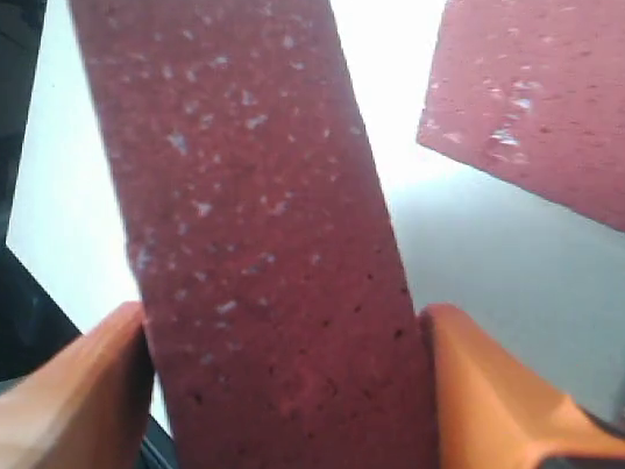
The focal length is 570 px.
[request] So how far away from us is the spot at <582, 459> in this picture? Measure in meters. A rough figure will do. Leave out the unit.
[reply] 0.07
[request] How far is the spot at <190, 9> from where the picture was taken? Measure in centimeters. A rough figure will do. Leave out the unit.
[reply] 10
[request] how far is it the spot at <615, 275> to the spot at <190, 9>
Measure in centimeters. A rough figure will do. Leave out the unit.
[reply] 24
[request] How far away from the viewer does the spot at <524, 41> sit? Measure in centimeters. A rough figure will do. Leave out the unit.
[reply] 25
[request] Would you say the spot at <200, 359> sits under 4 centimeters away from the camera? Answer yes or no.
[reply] No.
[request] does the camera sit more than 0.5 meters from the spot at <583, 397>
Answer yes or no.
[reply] No.
